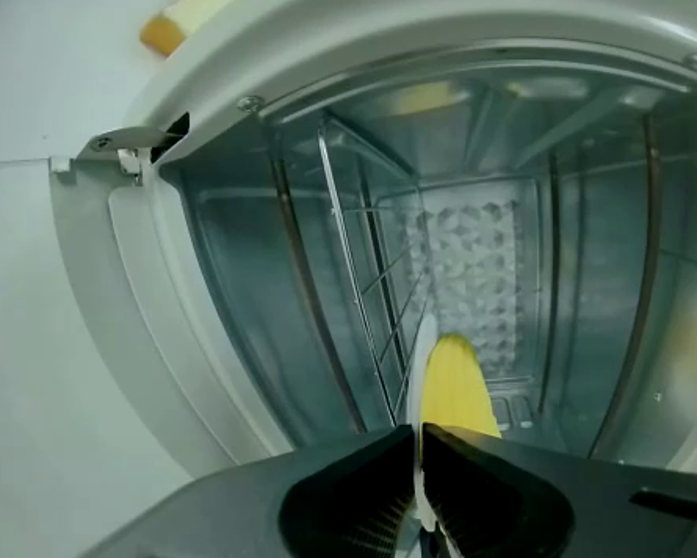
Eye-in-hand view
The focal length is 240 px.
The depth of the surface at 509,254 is 23.9 cm.
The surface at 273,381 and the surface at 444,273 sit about 23.9 cm from each other.
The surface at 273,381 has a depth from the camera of 12.2 cm.
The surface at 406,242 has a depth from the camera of 29.1 cm.
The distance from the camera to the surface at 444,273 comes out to 28.5 cm.
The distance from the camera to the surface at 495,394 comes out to 27.0 cm.
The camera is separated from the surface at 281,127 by 7.9 cm.
